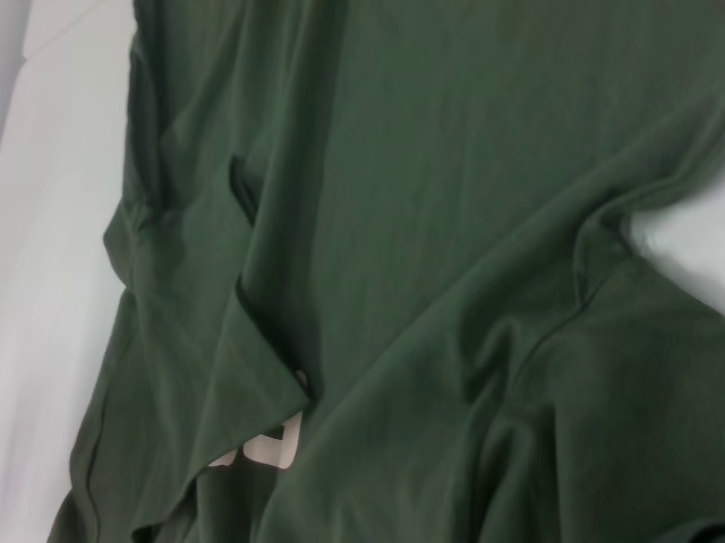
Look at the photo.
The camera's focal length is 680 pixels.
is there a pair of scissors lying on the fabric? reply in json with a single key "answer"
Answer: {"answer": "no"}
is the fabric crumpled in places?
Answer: yes, it has several folds and creases.
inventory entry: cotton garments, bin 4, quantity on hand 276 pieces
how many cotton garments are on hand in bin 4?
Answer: 276 pieces
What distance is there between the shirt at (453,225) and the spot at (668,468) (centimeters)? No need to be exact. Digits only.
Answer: 12
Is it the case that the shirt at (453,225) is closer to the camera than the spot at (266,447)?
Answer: yes
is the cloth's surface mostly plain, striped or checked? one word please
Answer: plain
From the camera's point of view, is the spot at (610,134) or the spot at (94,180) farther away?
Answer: spot at (94,180)
